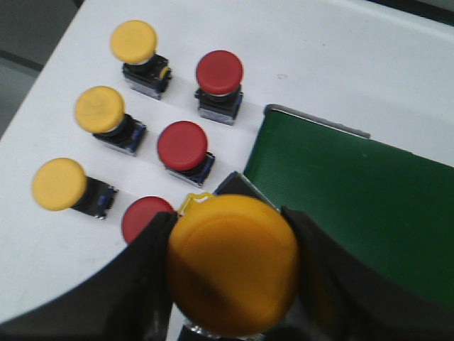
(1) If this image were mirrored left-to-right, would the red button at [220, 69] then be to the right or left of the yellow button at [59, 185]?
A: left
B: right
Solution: A: left
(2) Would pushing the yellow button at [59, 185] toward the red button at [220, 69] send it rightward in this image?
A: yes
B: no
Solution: A: yes
